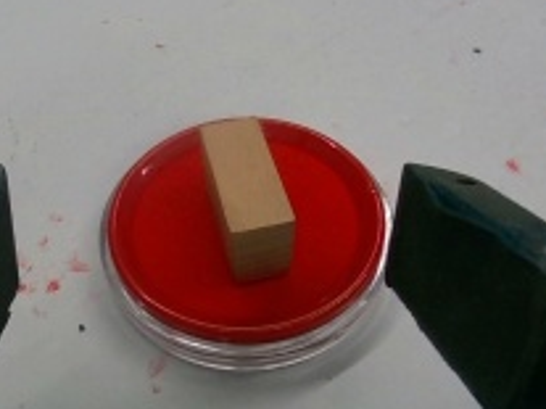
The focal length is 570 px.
Say the depth of the small wooden block seen at (x=246, y=193). Give it in centimeters.
13.4 cm.
Which sits in front relative to the camera, the round red dish seen at (x=170, y=254) or the spot at (x=381, y=27)?
The round red dish seen at (x=170, y=254).
Could you figure out which of the spot at (x=473, y=91) and the spot at (x=465, y=352) is farther away?
The spot at (x=473, y=91).
What's the depth of the spot at (x=238, y=204) in this frame, in centimeters?
13.3 cm.
